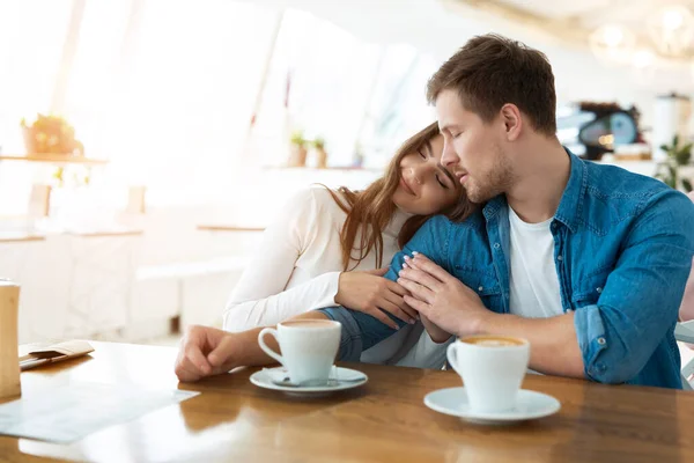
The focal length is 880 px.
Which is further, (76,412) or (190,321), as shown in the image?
(190,321)

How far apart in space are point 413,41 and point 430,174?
619 centimetres

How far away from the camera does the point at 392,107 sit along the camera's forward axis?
10953 millimetres

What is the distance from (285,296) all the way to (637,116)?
6436 millimetres

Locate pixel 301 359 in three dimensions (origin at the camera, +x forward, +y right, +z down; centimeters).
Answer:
(127, -7, 18)

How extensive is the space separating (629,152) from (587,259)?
18.8 feet

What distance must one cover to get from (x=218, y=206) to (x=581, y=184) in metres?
6.17

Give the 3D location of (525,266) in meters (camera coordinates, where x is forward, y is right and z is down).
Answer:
(1.82, 0.37, 0.07)

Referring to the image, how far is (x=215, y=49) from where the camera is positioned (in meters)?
7.90

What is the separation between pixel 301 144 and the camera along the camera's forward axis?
8.16 m

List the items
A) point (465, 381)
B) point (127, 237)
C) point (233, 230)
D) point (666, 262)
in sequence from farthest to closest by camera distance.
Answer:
point (233, 230) > point (127, 237) > point (666, 262) > point (465, 381)

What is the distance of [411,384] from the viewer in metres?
1.33

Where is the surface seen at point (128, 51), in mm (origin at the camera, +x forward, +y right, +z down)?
(6855, -1690, -1394)

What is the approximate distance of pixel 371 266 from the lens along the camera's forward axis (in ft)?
6.93

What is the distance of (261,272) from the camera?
210 centimetres

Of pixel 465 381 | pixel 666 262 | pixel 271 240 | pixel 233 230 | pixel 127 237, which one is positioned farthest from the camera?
pixel 233 230

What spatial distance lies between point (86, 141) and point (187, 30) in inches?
55.2

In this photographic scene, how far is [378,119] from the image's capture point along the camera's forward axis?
424 inches

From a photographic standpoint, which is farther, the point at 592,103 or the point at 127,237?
the point at 592,103

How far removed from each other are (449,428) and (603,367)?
18.5 inches

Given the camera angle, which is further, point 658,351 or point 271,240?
point 271,240

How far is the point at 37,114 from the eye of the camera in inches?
223

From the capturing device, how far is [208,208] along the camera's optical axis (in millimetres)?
7602
